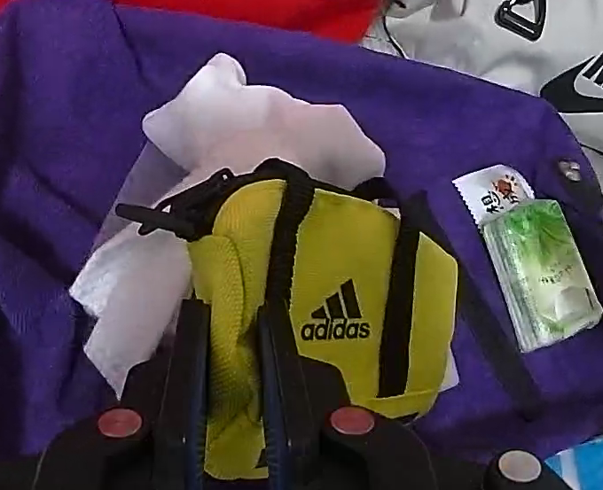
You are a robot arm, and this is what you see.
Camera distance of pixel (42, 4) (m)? 0.194 m
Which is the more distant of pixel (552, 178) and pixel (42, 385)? pixel (552, 178)
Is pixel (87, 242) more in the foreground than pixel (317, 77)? yes
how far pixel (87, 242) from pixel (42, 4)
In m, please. 0.105 m
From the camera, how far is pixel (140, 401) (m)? 0.087 m
